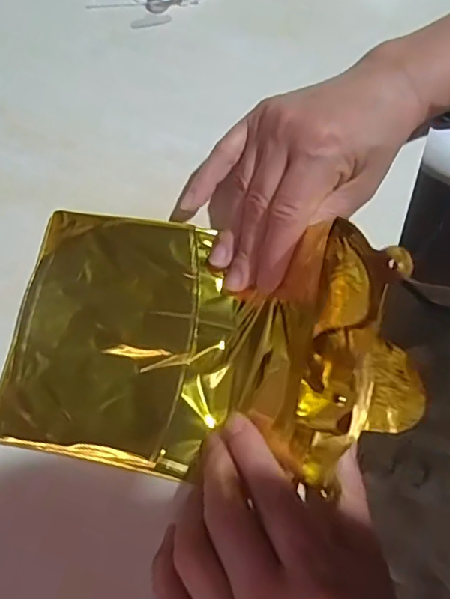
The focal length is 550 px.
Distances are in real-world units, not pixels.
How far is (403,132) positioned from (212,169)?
0.106m

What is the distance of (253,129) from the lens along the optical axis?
0.984 ft

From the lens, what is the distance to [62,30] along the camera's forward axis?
36.3cm

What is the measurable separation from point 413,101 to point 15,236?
24.0 centimetres

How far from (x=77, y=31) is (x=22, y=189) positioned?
0.129 meters

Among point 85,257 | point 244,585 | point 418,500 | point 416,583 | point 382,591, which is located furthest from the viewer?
point 418,500

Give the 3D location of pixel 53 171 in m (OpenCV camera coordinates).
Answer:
(-0.107, -0.082, 0.330)

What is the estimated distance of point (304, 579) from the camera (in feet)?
0.759

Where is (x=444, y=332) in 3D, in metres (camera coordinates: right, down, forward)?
(0.178, 0.022, 0.464)

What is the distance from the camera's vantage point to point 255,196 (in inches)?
11.48

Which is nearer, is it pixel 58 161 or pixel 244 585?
pixel 244 585

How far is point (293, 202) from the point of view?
0.903ft

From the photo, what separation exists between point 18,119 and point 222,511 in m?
0.260

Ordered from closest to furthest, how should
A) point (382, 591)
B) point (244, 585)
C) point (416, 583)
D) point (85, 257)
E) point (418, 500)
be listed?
1. point (244, 585)
2. point (382, 591)
3. point (85, 257)
4. point (416, 583)
5. point (418, 500)

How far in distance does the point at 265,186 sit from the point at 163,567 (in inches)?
7.36

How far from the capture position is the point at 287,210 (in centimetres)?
27.6

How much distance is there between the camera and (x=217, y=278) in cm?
31.5

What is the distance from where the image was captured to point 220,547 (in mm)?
242

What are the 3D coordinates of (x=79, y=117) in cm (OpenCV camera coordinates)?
(-9.5, -12.0, 34.3)

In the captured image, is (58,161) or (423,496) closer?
(58,161)

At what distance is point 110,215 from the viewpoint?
319 mm

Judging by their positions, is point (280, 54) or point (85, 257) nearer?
point (85, 257)

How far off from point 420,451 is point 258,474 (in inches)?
7.16
